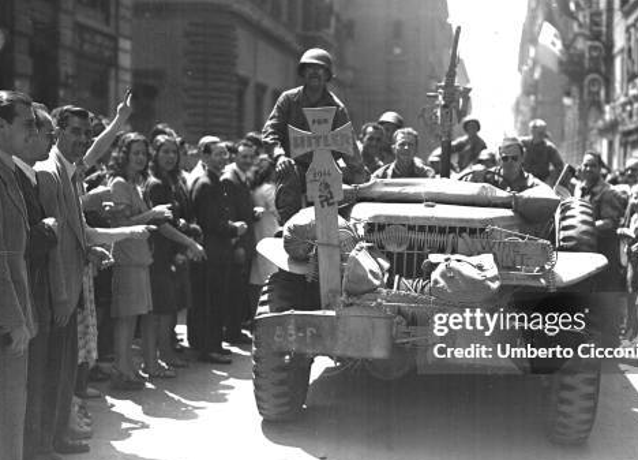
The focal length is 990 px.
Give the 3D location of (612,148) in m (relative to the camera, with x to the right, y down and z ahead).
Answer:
(10.82, -3.01, 36.08)

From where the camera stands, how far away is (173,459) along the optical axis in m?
5.74

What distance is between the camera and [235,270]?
30.7ft

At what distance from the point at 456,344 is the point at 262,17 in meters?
25.3

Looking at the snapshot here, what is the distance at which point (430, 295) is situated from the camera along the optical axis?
5891 mm

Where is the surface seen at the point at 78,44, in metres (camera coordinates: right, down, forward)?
(-4.55, -3.51, 18.78)

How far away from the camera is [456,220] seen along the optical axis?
6.51 m

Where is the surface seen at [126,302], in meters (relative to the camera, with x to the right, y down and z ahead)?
(-1.44, 0.54, 7.41)

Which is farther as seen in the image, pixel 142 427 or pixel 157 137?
pixel 157 137

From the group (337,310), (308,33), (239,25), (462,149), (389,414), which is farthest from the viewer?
(308,33)

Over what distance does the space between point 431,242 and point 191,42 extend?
69.0 feet

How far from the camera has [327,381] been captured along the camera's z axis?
7989mm

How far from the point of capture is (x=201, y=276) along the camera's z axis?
910cm

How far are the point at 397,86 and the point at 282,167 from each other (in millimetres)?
45619

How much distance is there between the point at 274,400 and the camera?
6.40 meters

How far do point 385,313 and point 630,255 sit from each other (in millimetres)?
5091

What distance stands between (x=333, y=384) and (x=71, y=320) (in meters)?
2.80

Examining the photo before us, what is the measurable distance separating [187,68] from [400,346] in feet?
68.8

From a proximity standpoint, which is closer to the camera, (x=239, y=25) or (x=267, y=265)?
(x=267, y=265)

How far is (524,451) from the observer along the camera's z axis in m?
6.05

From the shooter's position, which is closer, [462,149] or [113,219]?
[113,219]

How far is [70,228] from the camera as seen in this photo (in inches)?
218

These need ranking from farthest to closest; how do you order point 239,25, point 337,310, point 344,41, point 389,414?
point 344,41 → point 239,25 → point 389,414 → point 337,310
